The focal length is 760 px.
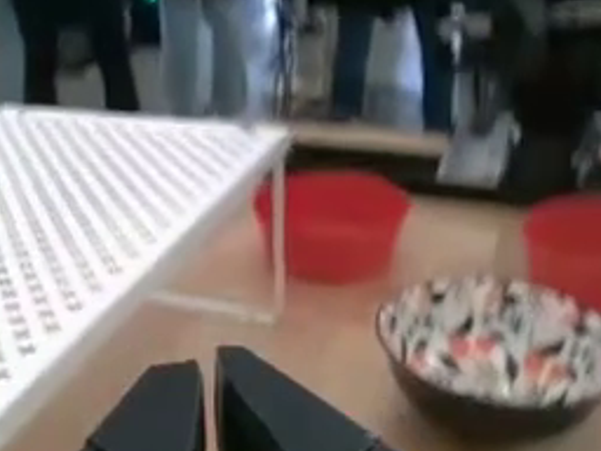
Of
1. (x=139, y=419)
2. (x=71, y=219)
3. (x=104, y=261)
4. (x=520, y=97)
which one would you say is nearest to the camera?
(x=139, y=419)

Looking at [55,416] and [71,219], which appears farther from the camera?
[55,416]

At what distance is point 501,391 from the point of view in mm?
468

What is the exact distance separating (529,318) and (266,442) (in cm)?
41.8

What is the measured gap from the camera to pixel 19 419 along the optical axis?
0.235m

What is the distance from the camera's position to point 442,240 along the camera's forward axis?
2.133 ft

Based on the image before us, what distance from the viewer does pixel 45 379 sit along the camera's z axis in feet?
0.809

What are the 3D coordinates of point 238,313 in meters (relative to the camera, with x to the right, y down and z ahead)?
(-0.045, 0.062, 0.536)

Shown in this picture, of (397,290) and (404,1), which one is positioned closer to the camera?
(397,290)

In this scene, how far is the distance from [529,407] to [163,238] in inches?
7.20

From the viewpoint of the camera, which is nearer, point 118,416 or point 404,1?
point 118,416

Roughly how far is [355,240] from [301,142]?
28.7cm

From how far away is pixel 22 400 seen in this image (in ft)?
0.771

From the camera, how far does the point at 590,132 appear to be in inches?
28.21

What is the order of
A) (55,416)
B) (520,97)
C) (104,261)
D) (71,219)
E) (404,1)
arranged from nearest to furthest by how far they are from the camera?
(104,261) → (71,219) → (55,416) → (520,97) → (404,1)

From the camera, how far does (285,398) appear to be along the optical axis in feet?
0.290

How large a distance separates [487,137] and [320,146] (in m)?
0.161

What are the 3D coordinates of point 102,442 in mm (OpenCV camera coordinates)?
(-19, 22, 73)

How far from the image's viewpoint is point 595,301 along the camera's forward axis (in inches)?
21.17

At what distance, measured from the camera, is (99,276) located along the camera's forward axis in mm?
305

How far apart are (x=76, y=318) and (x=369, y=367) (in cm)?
25.1

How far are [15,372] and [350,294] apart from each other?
348 mm

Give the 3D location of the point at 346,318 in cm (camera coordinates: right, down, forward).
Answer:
(2.8, 6.4, 53.8)
